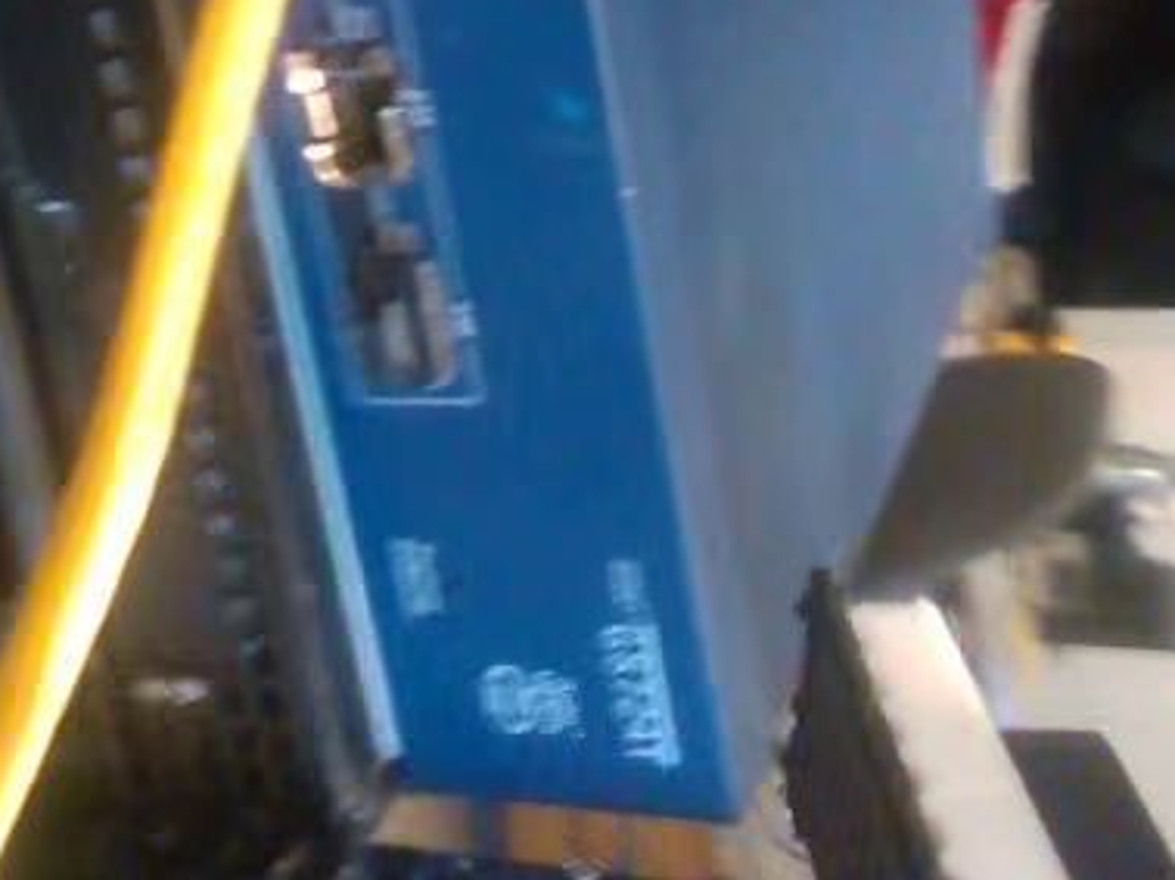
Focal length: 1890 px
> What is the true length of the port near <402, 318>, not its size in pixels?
21 millimeters
